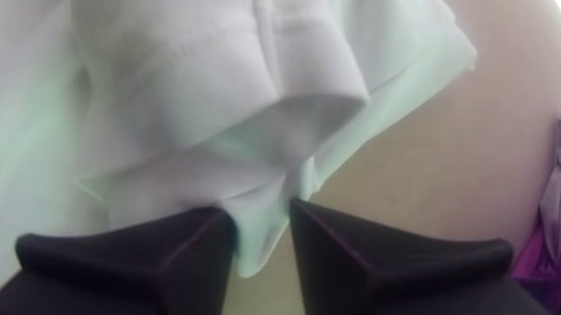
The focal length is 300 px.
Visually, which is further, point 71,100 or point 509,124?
point 509,124

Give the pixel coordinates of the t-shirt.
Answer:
[196,78]

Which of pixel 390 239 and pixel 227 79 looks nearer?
pixel 390 239

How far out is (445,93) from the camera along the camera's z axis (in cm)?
14.7

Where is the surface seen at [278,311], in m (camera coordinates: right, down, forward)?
(0.000, 0.078, 0.135)

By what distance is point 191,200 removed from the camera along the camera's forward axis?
0.334 ft

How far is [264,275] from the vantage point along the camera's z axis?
0.132m

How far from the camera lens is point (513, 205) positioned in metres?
0.165

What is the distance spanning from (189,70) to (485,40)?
188 millimetres

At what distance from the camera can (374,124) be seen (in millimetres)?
133

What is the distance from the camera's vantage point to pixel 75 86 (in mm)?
110

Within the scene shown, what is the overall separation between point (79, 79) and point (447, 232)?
8.35 inches

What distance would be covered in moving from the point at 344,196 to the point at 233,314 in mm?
79

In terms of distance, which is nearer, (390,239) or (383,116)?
(390,239)

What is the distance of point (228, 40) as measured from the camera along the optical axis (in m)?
0.087

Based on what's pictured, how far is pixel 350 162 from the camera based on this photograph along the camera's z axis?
0.448 feet

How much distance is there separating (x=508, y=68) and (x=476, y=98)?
0.049m

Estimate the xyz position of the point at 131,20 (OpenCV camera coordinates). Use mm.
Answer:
(-51, -46, 83)
